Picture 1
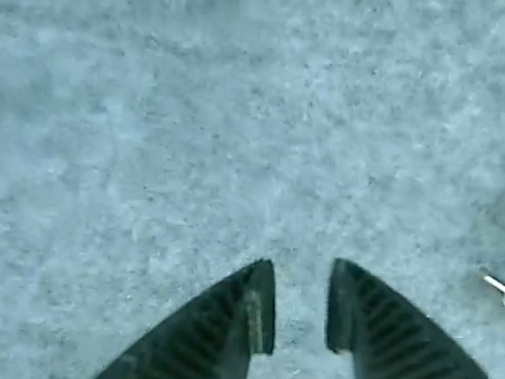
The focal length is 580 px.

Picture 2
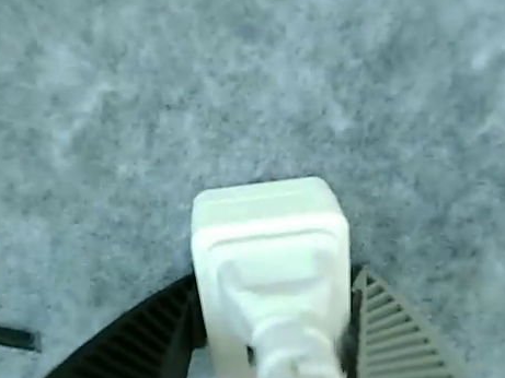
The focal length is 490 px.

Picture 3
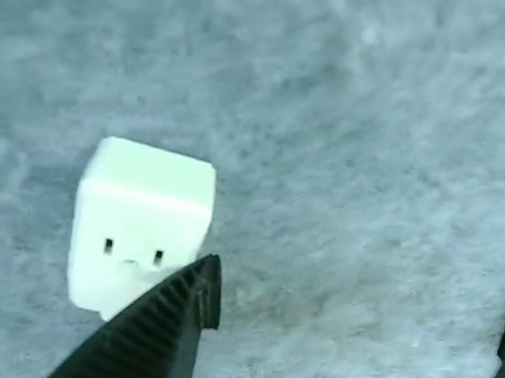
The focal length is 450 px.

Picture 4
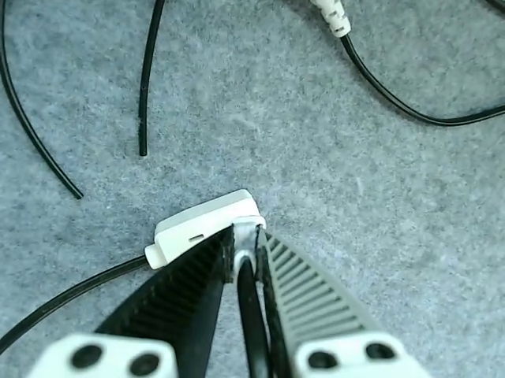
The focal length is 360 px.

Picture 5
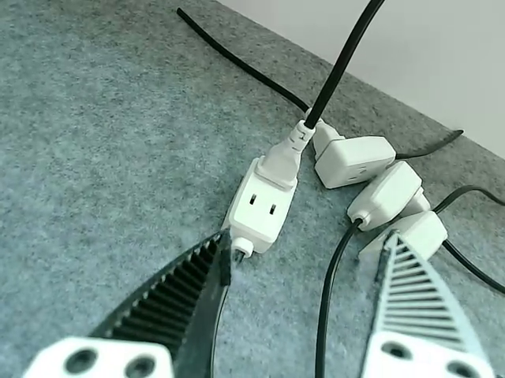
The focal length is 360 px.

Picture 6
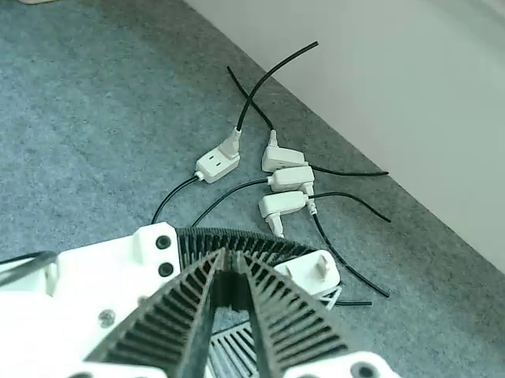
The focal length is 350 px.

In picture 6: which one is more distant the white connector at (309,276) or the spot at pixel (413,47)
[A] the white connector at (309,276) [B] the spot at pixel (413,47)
B

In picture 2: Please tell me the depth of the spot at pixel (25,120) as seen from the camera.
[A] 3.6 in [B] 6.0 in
A

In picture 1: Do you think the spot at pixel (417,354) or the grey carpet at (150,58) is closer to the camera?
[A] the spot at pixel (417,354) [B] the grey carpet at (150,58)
A

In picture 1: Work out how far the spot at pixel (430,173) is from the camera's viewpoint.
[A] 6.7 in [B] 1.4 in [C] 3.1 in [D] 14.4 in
A

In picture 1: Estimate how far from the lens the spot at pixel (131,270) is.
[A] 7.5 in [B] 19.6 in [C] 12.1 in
A

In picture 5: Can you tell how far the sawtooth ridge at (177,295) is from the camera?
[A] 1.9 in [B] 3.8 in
B

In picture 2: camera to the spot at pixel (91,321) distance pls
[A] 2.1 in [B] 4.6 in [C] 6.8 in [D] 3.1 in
B

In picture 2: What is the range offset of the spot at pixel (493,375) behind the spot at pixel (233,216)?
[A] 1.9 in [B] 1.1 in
A

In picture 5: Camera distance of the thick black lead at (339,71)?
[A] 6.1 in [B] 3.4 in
A

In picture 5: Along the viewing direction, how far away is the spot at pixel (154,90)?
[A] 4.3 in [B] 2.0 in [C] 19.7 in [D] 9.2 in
D

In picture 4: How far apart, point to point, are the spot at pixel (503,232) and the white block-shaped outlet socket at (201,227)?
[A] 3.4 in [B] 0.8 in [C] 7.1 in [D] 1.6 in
C

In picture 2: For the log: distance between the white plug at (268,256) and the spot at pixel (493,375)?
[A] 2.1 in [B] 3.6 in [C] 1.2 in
B

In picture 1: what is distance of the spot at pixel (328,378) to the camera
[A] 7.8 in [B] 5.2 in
A

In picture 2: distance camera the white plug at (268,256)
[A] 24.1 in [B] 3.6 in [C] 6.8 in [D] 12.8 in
B

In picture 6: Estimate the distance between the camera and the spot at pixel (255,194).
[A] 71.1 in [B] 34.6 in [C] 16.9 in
C

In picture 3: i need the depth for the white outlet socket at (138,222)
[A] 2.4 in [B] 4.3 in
B

